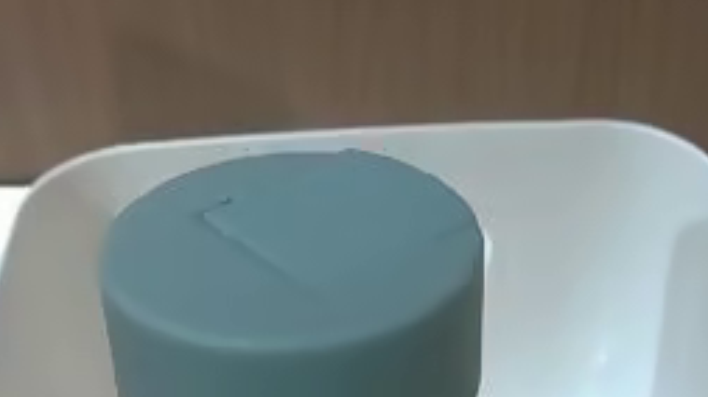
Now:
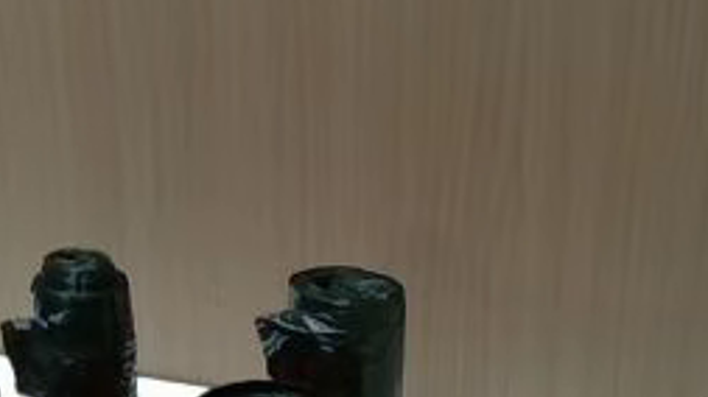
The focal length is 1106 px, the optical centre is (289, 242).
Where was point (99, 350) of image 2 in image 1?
out of view
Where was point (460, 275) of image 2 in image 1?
out of view
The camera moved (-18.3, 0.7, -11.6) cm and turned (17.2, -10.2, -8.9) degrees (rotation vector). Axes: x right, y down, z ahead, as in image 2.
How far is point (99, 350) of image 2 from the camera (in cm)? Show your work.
In image 1: out of view, so can't triangulate
Estimated depth ≈ 44.5 cm
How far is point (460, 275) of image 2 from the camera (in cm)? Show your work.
In image 1: out of view, so can't triangulate
Estimated depth ≈ 60.9 cm
